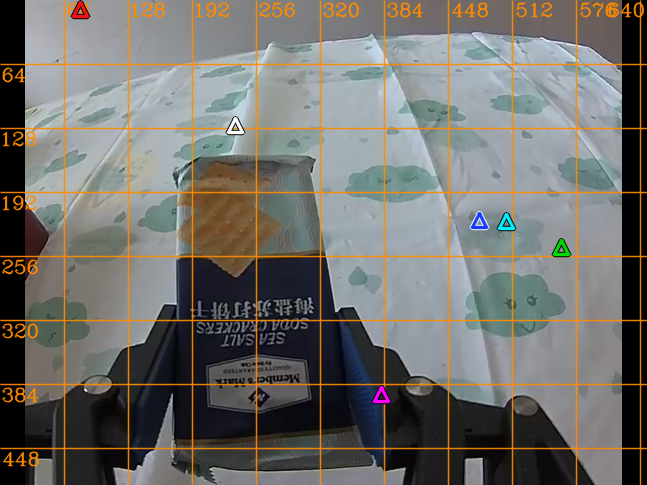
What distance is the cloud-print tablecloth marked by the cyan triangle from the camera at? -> Approximately 242 millimeters.
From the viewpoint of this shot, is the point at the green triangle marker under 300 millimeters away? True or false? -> true
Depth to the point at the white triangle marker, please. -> The depth is 370 millimeters.
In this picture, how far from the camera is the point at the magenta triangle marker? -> The camera is 82 millimeters from the point at the magenta triangle marker.
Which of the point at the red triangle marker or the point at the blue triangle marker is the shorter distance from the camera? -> The point at the blue triangle marker.
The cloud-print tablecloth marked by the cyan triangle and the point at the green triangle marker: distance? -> Estimated: 46 millimeters.
